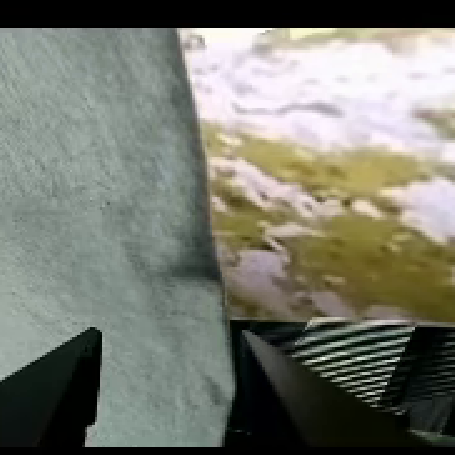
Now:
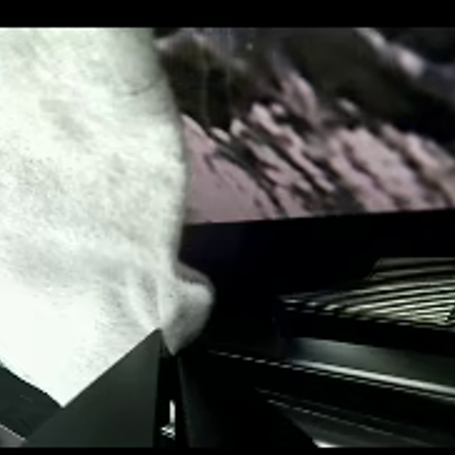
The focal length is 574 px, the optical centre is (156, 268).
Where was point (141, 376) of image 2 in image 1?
on the gripper
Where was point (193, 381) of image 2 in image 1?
on the gripper
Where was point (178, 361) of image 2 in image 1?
on the gripper
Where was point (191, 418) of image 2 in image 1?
on the gripper
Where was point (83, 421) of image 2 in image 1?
on the gripper
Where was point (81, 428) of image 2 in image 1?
on the gripper
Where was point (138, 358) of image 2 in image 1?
on the gripper
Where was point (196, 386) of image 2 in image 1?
on the gripper
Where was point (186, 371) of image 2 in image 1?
on the gripper
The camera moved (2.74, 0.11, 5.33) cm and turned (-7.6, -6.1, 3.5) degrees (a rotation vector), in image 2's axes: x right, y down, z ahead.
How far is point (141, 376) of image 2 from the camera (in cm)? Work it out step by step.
In image 1: it moves with the camera, so can't triangulate
Depth ≈ 12.8 cm
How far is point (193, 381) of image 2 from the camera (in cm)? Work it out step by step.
In image 1: it moves with the camera, so can't triangulate
Depth ≈ 12.5 cm
